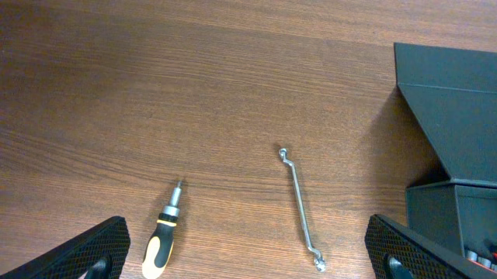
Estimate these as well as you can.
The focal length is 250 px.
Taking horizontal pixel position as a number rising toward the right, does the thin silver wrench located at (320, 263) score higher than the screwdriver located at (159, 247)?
Yes.

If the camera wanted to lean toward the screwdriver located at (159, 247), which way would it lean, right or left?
Left.

